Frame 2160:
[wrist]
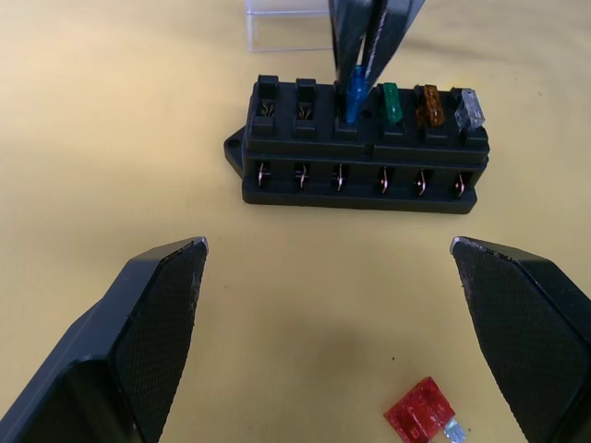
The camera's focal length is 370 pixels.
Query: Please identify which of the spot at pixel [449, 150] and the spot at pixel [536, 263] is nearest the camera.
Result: The spot at pixel [536, 263]
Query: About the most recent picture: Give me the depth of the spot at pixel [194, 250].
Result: 9.6 centimetres
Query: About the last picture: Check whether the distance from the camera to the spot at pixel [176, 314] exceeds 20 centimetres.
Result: No
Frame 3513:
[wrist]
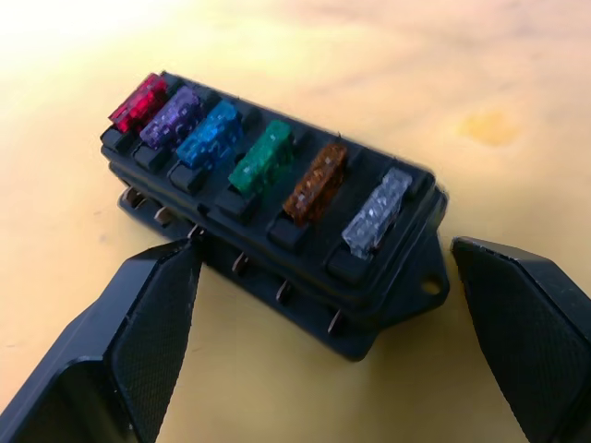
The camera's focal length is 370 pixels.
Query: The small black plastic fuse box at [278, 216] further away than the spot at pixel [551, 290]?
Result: Yes
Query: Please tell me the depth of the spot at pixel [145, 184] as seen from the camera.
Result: 11.3 centimetres
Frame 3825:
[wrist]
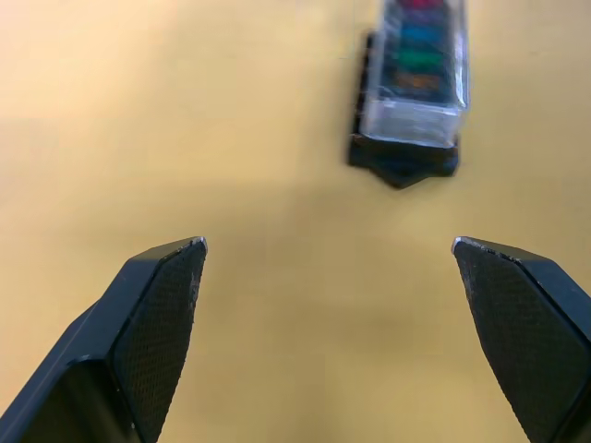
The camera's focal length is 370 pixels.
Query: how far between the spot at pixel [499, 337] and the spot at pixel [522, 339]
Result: 0.9 centimetres
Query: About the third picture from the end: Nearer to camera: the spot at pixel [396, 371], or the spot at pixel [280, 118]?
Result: The spot at pixel [396, 371]
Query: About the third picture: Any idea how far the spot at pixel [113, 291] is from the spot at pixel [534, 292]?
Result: 7.7 centimetres
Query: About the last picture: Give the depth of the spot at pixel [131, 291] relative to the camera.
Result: 6.6 centimetres
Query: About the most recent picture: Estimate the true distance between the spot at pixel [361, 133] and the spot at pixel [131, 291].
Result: 14.0 centimetres
